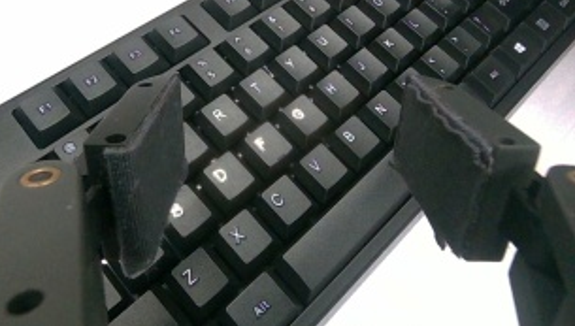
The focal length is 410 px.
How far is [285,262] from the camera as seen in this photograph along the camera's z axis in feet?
0.435

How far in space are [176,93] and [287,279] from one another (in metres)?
0.070

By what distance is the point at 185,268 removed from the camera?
0.126m

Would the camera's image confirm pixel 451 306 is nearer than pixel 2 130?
No

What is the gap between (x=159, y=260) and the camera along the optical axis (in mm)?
125

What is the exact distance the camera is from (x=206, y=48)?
0.526 ft

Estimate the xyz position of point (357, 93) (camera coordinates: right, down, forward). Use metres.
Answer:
(0.027, -0.028, 0.163)

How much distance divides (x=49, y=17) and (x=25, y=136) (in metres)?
0.072

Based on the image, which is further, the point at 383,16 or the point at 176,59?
the point at 383,16

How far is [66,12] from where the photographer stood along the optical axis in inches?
7.01

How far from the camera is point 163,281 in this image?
126mm

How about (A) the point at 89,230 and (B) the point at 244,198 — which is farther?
(B) the point at 244,198

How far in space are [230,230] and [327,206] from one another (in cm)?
3.6

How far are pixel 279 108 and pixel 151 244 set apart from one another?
3.31 inches

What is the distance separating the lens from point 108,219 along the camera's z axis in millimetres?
78

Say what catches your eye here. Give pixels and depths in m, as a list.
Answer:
- keys [302, 115]: 0.154 m

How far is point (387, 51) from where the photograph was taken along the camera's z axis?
174 millimetres

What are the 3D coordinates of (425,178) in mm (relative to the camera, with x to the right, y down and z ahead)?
(33, 3, 100)
